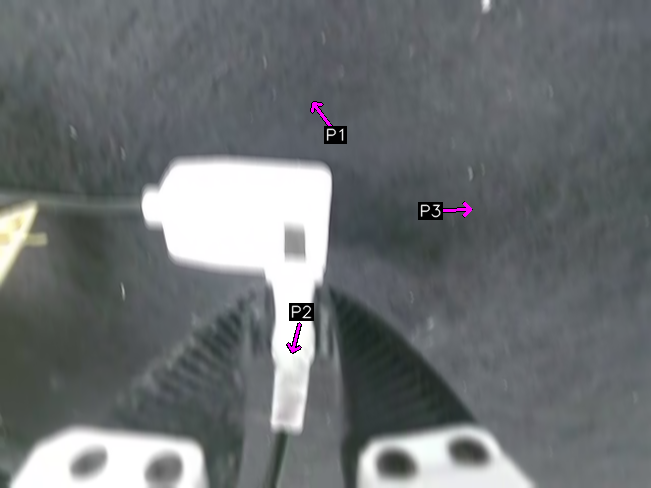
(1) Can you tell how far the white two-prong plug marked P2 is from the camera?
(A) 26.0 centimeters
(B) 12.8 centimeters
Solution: B
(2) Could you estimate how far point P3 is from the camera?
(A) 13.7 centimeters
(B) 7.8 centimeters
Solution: A
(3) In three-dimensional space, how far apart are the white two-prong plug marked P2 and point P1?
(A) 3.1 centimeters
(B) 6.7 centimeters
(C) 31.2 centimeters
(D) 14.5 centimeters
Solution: B
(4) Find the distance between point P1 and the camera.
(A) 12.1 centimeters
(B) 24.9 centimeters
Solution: A
